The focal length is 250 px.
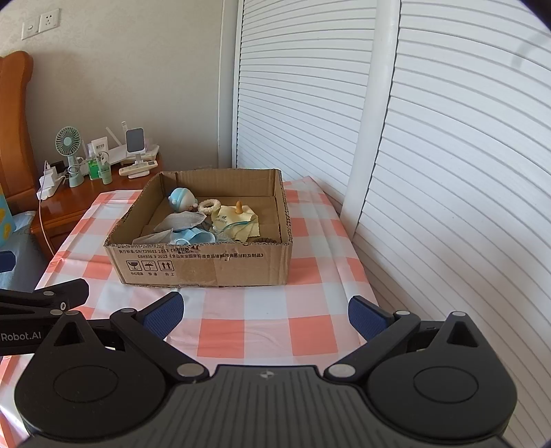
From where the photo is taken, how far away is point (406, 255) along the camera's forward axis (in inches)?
15.42

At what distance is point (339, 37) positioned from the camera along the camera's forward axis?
408 mm

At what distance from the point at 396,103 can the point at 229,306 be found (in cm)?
39.5

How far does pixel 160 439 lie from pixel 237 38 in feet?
3.74

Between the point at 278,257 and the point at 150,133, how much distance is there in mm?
912

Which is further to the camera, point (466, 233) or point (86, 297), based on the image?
point (466, 233)

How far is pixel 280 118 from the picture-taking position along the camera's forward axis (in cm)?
71.2

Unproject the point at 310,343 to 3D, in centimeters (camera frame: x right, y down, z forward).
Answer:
(5.2, 12.9, 28.9)

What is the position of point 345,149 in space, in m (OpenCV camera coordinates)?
(0.169, -0.187, 0.515)

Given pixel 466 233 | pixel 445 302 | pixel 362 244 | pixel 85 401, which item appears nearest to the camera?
pixel 85 401

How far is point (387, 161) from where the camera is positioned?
38.2cm

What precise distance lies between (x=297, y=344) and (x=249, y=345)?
0.06 m

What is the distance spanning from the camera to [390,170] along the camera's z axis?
1.252 feet

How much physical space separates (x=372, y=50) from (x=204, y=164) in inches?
37.12

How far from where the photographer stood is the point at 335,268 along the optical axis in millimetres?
393

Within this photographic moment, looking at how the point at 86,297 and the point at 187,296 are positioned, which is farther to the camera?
the point at 187,296

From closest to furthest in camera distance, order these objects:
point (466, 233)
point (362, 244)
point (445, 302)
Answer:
point (466, 233) → point (445, 302) → point (362, 244)

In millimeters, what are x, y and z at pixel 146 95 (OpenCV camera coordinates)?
(-480, -559, 832)

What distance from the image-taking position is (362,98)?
42.3cm

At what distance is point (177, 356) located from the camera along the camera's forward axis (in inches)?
2.39

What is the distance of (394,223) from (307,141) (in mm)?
335

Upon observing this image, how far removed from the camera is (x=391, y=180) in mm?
386

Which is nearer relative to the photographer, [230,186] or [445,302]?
[445,302]
